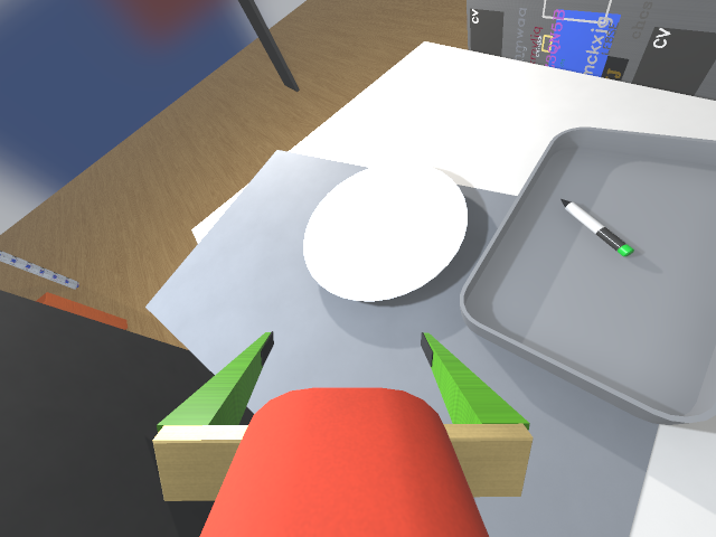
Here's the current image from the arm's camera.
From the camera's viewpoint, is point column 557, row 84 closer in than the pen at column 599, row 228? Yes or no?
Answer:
No.
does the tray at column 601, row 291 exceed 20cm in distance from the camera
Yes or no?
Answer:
Yes.
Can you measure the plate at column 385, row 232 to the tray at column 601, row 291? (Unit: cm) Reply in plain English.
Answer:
Looks like 24.4cm.
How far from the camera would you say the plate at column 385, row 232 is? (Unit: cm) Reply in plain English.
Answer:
The plate at column 385, row 232 sits about 41.0cm away.
